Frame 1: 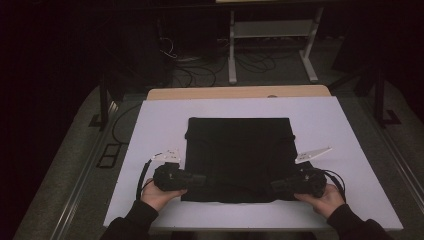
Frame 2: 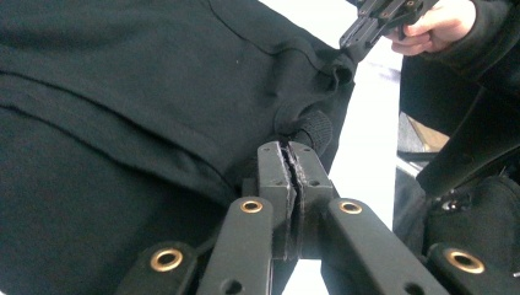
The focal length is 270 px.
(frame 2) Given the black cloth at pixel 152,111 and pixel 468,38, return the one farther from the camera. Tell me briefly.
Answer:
pixel 468,38
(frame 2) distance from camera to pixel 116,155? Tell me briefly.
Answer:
150 millimeters, roughly.
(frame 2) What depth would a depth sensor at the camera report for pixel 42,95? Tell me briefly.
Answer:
Estimated at 157 millimeters.
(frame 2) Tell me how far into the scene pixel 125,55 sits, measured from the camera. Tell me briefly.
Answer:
Roughly 204 millimeters from the viewpoint.
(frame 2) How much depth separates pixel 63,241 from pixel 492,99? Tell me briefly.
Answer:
by 247 millimeters
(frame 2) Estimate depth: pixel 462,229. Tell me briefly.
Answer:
Looks like 293 millimeters.
